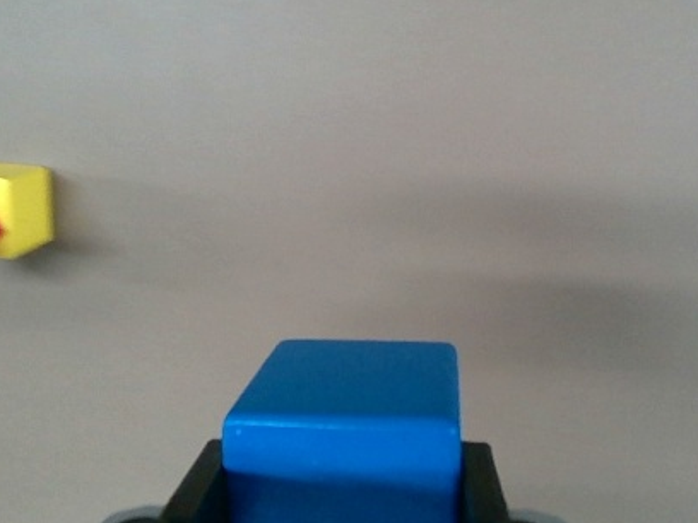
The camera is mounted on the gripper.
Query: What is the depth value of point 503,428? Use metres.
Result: 0.474 metres
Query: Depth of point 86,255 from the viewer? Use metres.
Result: 0.458 metres
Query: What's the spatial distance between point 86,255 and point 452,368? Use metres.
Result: 0.359 metres
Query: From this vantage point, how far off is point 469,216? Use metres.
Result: 0.431 metres
